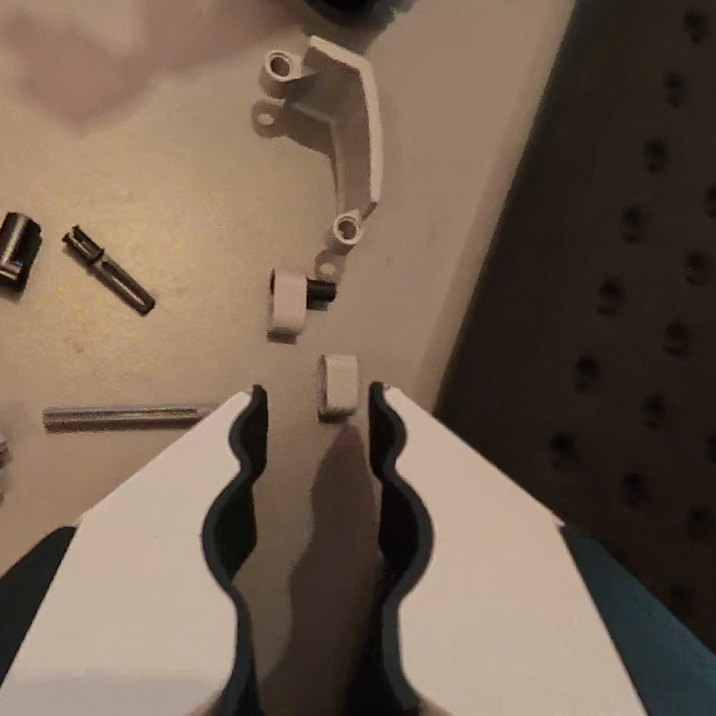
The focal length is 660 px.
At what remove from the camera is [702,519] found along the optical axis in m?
0.177

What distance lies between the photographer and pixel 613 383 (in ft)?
0.572

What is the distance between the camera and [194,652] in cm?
7.0

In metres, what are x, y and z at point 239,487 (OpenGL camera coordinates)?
(-0.018, -0.021, -0.099)

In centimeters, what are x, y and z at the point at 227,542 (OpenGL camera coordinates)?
(-2.0, -2.9, -9.7)

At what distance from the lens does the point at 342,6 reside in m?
0.184

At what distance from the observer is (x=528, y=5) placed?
219 mm

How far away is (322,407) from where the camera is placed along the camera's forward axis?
16.4 cm

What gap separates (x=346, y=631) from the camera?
15.5 cm

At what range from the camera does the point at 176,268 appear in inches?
6.36

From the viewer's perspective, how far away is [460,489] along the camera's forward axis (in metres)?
0.100

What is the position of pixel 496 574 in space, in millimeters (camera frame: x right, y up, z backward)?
(18, -29, -83)
